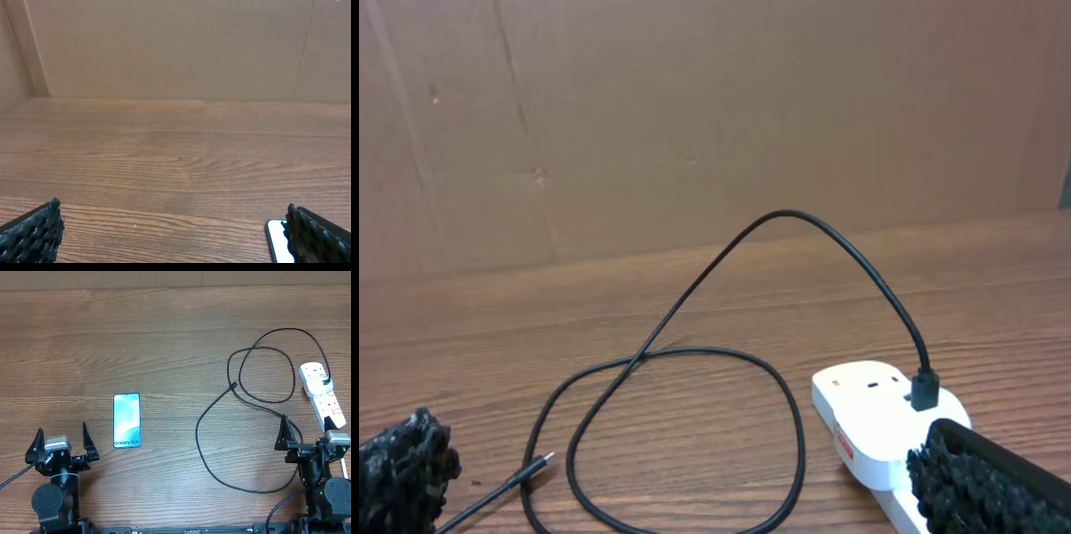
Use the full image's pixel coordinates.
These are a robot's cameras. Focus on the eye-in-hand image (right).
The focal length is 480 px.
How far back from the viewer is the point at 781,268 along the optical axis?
564 mm

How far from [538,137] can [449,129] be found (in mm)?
107

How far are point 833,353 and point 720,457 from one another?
0.144 meters

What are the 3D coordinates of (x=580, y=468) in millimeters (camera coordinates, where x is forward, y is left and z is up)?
(322, 91, -137)

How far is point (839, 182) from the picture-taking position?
0.617 meters

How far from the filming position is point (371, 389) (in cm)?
41.9

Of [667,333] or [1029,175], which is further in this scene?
[1029,175]

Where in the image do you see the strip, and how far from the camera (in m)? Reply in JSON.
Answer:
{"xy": [866, 423], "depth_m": 0.267}

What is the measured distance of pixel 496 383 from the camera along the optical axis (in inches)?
16.19

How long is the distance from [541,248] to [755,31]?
0.377 m

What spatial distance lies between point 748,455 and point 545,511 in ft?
0.440

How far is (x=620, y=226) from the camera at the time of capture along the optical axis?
62.4 cm

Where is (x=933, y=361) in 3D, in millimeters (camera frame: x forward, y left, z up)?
(392, -174, -75)

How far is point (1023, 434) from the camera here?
32.1 cm

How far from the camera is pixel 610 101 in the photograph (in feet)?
1.839

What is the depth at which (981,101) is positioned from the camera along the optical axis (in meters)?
0.586

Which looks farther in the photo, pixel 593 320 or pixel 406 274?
pixel 406 274

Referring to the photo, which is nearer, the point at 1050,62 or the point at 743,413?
the point at 743,413
